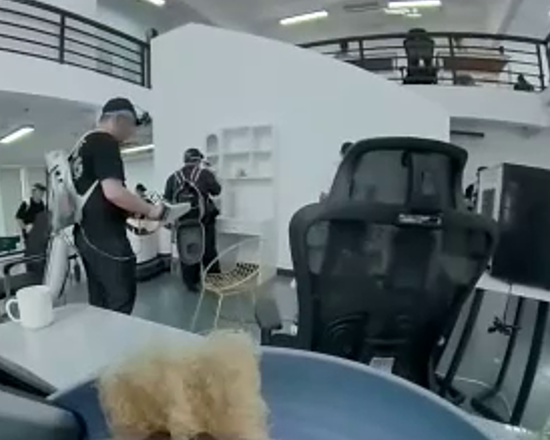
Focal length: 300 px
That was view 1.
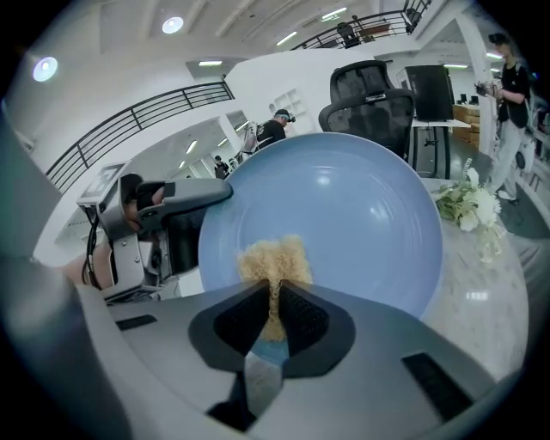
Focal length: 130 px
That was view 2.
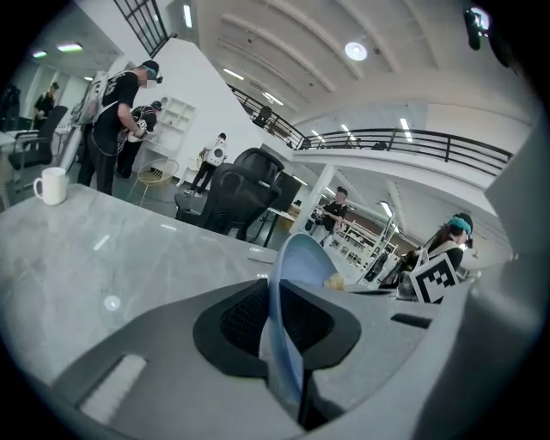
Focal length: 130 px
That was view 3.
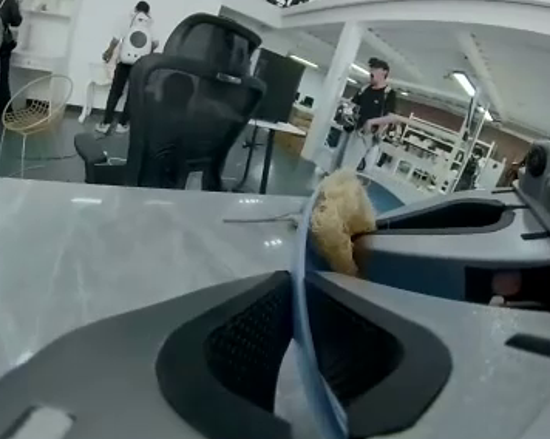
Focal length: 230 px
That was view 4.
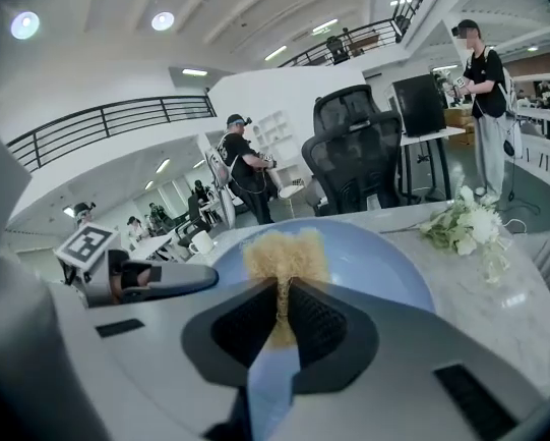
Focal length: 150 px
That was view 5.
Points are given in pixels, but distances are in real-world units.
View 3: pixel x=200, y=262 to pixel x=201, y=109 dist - 3.6 m.
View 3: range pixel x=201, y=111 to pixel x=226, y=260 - 3.6 m.
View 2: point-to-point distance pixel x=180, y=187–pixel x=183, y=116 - 4.0 m.
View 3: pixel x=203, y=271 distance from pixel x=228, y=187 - 0.5 m.
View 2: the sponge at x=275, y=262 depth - 0.1 m.
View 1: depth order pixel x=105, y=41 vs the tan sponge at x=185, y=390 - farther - Pixel x=105, y=41.
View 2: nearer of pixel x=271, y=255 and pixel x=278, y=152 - Pixel x=271, y=255.
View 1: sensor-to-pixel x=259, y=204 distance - 3.7 m.
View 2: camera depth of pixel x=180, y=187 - 0.1 m.
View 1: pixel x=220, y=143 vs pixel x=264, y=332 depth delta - 2.9 m.
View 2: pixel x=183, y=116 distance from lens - 2.4 m.
